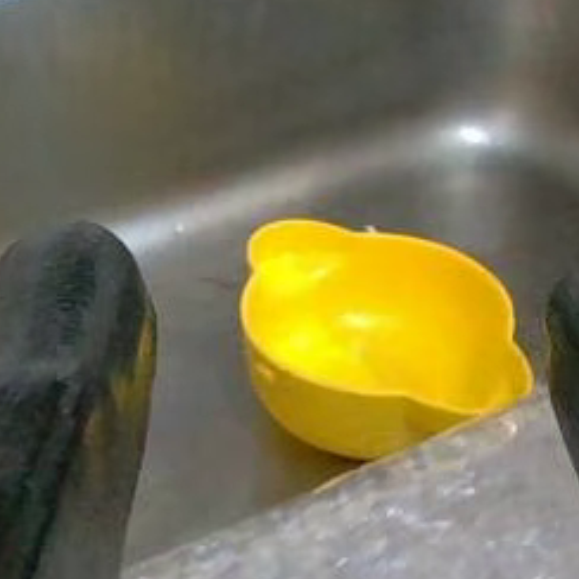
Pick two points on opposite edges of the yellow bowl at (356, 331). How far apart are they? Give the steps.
Real span ~ 11.0 cm
Edge pixels: (249, 363), (504, 288)
Span in the image = sqrt((504 - 249)**2 + (363 - 288)**2) = 266 px
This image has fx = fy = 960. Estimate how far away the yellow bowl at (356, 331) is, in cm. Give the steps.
Distance from the camera = focal length * real span / span in the image = 960 * 11.0 / 266 = 39.7 cm
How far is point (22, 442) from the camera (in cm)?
6.7
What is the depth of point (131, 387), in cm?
8.3
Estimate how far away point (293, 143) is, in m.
0.50
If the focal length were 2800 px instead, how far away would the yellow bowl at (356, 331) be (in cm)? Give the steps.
Distance from the camera = focal length * real span / span in the image = 2800 * 11.0 / 266 = 115.8 cm
